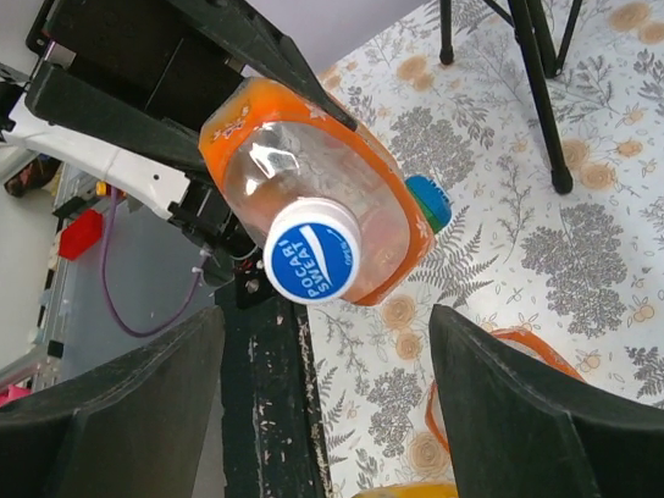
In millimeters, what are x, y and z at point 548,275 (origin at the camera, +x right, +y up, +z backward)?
(204, -25, -449)

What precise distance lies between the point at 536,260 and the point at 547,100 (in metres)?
0.148

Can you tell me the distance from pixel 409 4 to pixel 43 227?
9.155 feet

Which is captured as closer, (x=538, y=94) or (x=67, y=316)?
(x=538, y=94)

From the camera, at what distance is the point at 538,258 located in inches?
18.17

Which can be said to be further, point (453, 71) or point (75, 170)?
point (75, 170)

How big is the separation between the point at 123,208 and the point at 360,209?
913 mm

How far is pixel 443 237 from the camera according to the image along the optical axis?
531 mm

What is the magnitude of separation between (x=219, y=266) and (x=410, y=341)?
13.37 inches

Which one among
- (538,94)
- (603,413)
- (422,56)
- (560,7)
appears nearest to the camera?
(603,413)

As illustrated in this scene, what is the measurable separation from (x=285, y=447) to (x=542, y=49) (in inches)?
20.05

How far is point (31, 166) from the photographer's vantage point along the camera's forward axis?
275.1 cm

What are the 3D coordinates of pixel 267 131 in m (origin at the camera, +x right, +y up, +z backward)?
(-0.024, 0.045, -0.183)

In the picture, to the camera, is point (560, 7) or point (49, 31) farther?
point (560, 7)

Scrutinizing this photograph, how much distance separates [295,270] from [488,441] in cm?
7.3

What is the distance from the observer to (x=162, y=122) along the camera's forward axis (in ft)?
0.689

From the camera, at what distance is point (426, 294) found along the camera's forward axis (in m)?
0.511

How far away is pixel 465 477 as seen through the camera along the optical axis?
4.26 inches

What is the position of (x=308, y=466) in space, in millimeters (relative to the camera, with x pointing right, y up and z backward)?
(-25, -231, -503)

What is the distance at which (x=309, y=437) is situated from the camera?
20.55 inches

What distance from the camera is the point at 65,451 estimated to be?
6.0cm

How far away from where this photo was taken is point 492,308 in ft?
1.524

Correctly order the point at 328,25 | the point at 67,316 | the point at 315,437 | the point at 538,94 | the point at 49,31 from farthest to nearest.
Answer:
1. the point at 67,316
2. the point at 328,25
3. the point at 315,437
4. the point at 538,94
5. the point at 49,31
